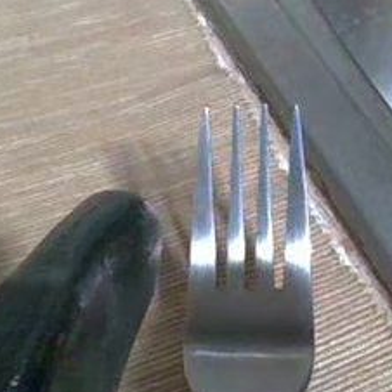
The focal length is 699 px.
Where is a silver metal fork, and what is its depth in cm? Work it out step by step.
Location: (245, 299)
Endpoints: (184, 358), (312, 358)
Size in pixels = 312 − 184 = 128 px
True size ≈ 2.5 cm
Depth = focal length × true size ÷ size in pixels = 699 × 2.5 ÷ 128 = 13.7 cm
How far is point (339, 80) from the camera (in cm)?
21.2
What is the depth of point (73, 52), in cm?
21.8
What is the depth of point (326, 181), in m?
0.18
